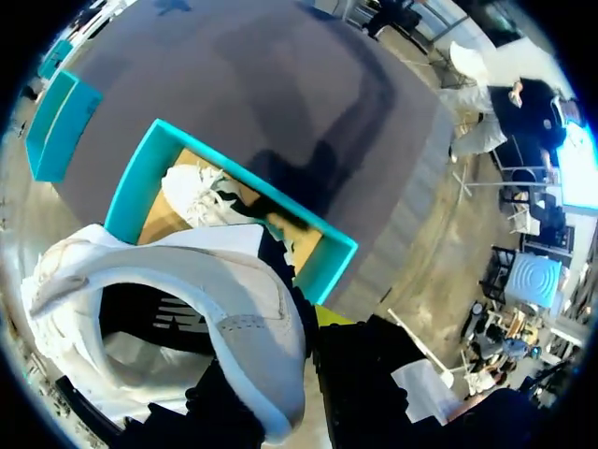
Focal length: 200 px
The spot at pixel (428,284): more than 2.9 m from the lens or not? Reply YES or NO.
NO
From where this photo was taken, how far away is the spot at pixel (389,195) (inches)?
Looks like 17.6 in.
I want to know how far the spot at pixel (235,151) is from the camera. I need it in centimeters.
I'd estimate 36.7 cm.
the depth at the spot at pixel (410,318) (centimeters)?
I'd say 149.6 cm.
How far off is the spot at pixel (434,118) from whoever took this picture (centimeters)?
That's 45.9 cm.
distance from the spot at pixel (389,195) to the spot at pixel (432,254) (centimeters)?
Just about 144.0 cm.
